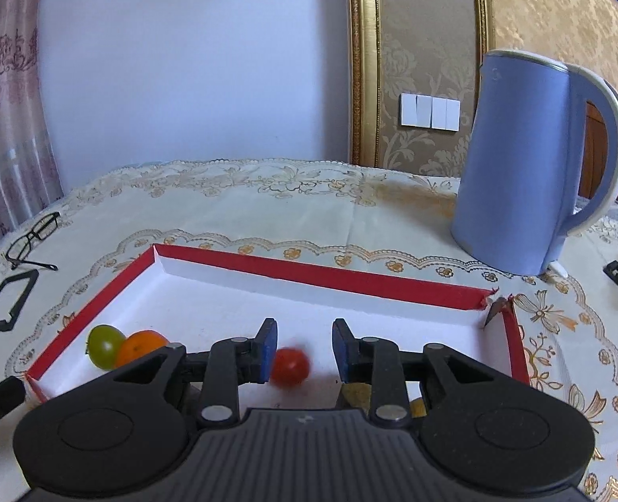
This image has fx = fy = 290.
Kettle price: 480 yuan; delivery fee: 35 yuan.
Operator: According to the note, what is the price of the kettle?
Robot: The kettle's price is 480 yuan.
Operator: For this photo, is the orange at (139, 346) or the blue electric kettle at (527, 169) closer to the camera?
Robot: orange
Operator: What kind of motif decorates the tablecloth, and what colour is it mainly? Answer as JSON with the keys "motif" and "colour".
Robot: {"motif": "floral", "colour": "gold"}
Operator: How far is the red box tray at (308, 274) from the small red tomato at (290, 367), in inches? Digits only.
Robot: 3.3
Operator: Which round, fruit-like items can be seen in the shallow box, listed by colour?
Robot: There is a green one, an orange one and a red one, along with yellowish-brown ones partly hidden behind the gripper.
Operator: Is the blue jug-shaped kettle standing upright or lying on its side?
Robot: The kettle is standing upright.
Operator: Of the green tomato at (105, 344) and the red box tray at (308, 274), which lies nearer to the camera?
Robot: green tomato
